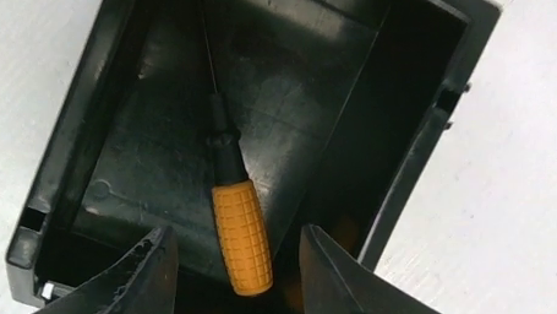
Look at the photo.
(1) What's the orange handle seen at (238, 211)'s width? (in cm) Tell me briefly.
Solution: Close to 2.1 centimetres.
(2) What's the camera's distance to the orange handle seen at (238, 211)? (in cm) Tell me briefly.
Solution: It's 24.0 centimetres away.
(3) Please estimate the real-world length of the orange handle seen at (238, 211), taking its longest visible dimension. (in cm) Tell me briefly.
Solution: My estimate is 5.2 centimetres.
